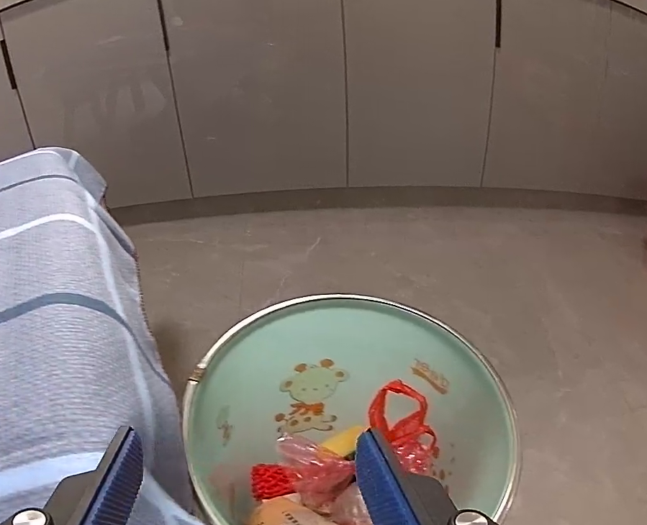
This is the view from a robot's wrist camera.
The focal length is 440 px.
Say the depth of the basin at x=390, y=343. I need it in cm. about 35.6cm
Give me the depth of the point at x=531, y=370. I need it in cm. about 80.3cm
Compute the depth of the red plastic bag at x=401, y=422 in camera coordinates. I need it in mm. about 365mm
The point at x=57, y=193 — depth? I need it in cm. about 30.6cm
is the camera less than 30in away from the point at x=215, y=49 no
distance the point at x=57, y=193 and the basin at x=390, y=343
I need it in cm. about 29.4cm
